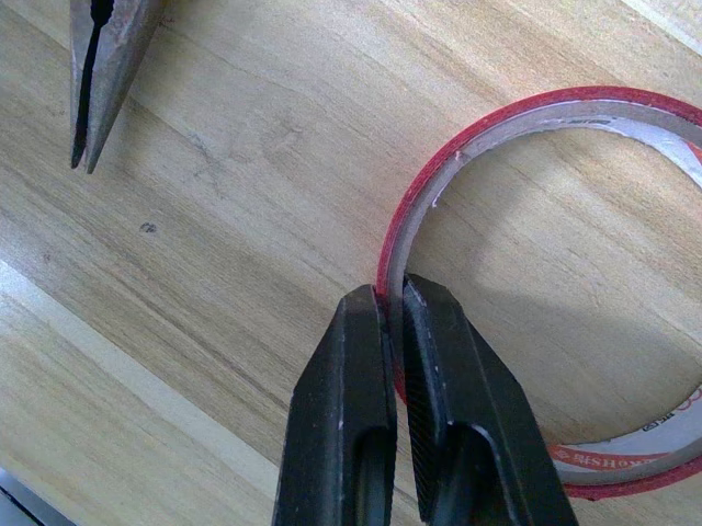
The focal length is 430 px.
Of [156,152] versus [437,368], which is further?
[156,152]

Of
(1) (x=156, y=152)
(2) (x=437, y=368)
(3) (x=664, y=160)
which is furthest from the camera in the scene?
(1) (x=156, y=152)

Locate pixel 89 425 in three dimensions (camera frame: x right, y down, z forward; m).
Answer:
(-0.076, 0.049, 0.126)

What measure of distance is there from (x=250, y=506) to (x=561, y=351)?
95 mm

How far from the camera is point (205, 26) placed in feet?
0.353

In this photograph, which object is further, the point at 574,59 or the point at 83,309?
the point at 83,309

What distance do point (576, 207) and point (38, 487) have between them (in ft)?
0.580

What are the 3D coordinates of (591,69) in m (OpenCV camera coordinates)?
(0.058, -0.045, 0.099)

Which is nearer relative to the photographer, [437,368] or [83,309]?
[437,368]

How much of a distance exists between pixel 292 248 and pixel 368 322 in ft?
0.139

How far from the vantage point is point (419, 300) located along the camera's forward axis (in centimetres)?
8.1

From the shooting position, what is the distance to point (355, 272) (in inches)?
4.31

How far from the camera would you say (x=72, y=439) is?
128 mm

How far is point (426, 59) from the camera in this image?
4.04 inches

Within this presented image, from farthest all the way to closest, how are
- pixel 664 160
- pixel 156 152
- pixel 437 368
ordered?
pixel 156 152 → pixel 664 160 → pixel 437 368

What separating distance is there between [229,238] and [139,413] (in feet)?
0.191

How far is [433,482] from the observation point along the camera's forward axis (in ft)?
0.208

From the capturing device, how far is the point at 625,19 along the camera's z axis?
96 mm

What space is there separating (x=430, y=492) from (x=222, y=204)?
0.082 metres

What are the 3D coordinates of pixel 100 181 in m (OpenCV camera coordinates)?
(-0.066, -0.022, 0.115)

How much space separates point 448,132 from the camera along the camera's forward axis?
0.340 ft

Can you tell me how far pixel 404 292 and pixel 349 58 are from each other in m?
0.060

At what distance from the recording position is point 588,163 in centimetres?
9.6
